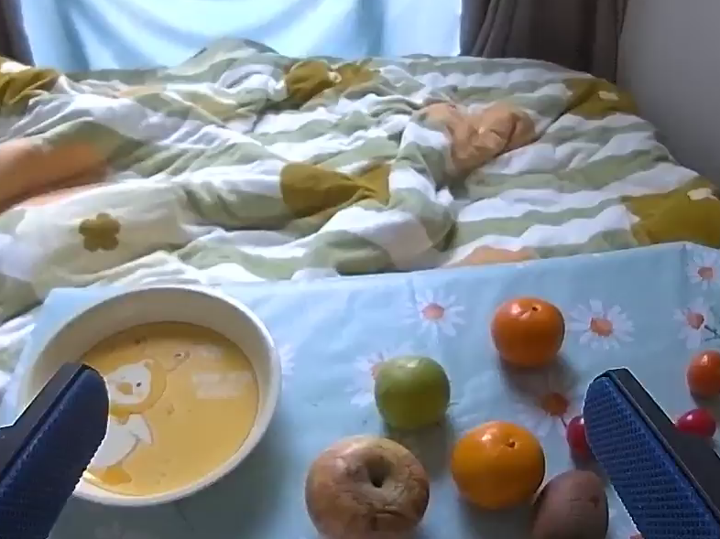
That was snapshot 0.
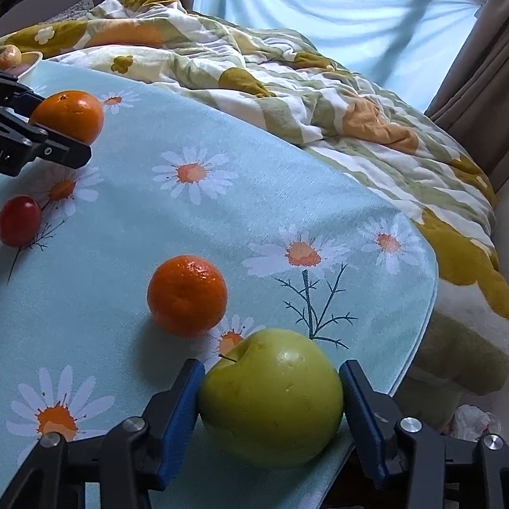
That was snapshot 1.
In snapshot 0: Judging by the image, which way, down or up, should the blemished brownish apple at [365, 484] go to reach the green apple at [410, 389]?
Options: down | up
up
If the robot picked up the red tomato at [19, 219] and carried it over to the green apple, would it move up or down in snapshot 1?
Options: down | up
down
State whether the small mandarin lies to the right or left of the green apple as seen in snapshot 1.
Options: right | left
left
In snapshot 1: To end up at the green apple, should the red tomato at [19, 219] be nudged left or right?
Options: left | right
right
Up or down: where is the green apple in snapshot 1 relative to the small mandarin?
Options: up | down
down
